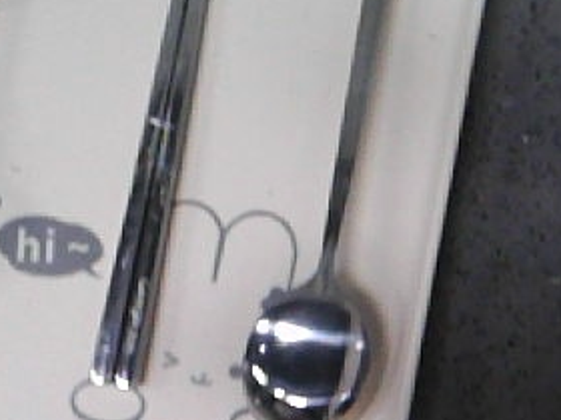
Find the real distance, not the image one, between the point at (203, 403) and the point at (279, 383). 2.4 cm
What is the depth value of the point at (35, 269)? 29.4 cm
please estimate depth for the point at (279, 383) 28.0 cm
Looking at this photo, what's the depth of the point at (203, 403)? 28.7 cm
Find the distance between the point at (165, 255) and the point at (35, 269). 3.9 cm
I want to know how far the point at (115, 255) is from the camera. 29.2 cm
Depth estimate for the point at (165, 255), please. 29.3 cm
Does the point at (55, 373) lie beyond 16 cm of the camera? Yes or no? Yes
